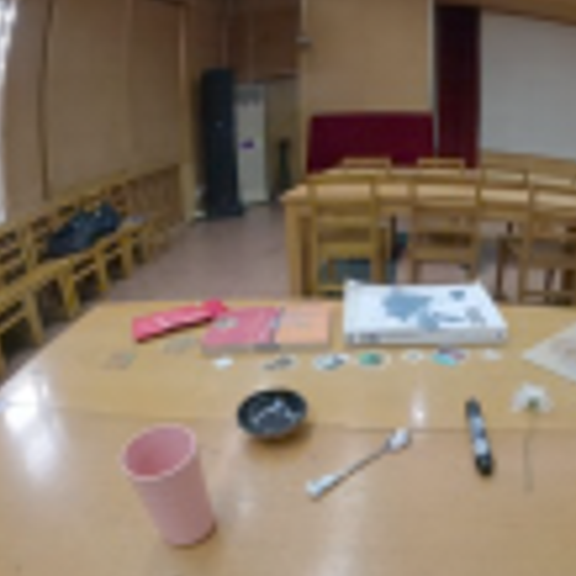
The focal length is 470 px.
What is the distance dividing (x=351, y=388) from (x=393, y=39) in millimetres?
5890

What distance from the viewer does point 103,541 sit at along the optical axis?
1.379ft

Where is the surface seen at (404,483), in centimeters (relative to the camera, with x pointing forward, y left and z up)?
(45.5, -12.1, -21.1)

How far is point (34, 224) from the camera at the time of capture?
3.372 metres

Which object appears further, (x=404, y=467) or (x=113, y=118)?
(x=113, y=118)

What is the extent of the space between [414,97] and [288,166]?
6.835ft

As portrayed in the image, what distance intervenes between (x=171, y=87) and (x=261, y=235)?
2387 millimetres

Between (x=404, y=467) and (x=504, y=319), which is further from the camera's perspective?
(x=504, y=319)

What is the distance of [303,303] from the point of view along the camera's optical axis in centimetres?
93.4

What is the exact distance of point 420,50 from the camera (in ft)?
17.209

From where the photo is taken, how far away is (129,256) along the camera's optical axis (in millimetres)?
4128

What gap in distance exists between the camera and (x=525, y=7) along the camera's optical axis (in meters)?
4.889

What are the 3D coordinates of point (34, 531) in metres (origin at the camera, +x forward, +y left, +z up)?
(0.436, 0.329, -0.258)

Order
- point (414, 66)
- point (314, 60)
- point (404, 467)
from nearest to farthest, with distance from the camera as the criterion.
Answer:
1. point (404, 467)
2. point (414, 66)
3. point (314, 60)

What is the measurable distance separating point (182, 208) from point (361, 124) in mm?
2555

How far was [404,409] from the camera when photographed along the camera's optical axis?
588 millimetres

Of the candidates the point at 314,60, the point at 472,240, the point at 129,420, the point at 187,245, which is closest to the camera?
the point at 129,420

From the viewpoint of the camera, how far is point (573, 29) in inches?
193.50

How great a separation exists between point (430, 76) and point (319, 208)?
387.8cm

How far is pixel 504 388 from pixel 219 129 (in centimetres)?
590.2

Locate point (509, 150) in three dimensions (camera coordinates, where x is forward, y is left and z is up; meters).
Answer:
(5.744, -2.927, 2.052)

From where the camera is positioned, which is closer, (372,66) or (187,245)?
(187,245)

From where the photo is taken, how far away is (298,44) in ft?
18.841
